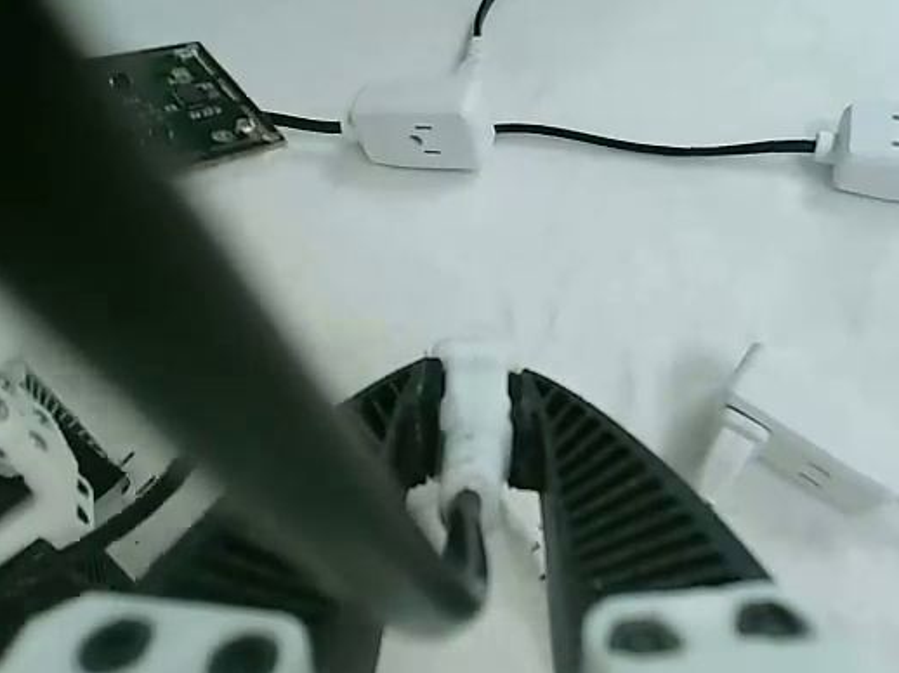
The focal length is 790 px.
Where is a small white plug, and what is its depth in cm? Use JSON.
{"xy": [424, 124], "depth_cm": 28.3}
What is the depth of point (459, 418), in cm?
11.5
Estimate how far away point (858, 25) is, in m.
0.309
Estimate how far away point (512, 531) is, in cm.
22.8
